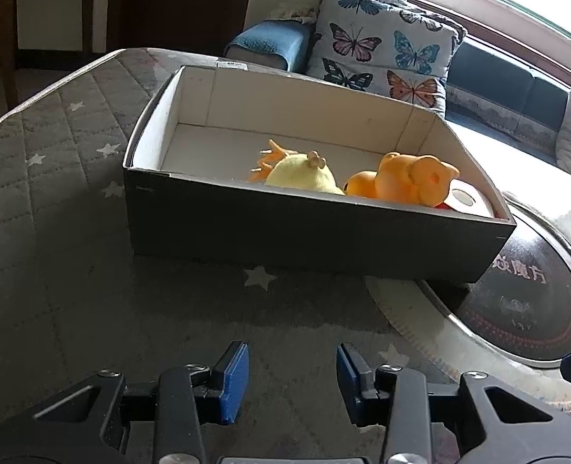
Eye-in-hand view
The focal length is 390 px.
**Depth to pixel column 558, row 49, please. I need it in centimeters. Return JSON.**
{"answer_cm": 195.5}

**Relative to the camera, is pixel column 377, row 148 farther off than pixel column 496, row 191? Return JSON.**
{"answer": true}

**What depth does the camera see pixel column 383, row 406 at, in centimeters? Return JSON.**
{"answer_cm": 9.7}

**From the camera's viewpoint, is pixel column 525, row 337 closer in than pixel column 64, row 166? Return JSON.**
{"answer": true}

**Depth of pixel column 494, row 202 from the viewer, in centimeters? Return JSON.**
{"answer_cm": 28.6}

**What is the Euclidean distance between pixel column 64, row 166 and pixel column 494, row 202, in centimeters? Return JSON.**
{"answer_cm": 37.8}

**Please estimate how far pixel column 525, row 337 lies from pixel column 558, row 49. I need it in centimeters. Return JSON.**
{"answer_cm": 270.5}

